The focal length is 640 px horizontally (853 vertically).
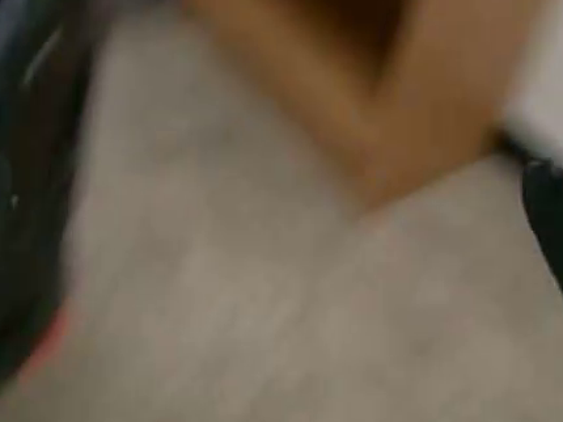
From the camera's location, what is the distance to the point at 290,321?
0.630m

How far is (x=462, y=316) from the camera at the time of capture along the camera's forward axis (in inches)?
28.41

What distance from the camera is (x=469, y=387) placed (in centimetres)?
65.4

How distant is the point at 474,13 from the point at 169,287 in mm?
425

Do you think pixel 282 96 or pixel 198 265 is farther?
pixel 282 96

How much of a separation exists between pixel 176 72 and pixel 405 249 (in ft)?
1.145

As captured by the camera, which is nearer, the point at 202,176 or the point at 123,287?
the point at 123,287

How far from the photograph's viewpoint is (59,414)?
485mm

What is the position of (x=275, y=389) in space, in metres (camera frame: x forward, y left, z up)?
(0.570, 0.007, -0.118)

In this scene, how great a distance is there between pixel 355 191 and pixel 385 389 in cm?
22.7

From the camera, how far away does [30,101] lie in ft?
0.707

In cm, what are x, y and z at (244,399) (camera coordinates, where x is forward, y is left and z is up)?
(55.2, 3.4, -12.1)

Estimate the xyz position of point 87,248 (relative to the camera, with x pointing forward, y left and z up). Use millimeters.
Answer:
(600, 189, -27)

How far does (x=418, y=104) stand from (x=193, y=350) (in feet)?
1.180

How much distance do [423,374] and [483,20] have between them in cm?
33.2

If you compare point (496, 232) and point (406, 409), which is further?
point (496, 232)

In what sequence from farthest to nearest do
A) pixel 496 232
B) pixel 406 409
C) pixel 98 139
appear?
pixel 496 232, pixel 98 139, pixel 406 409

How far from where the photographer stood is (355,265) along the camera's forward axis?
2.358 ft

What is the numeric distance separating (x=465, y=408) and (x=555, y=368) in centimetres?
14.2

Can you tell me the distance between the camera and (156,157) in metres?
0.725

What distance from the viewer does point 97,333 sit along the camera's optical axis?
54.4 cm

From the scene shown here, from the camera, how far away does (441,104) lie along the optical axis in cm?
79.8

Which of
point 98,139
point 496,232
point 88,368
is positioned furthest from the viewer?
point 496,232
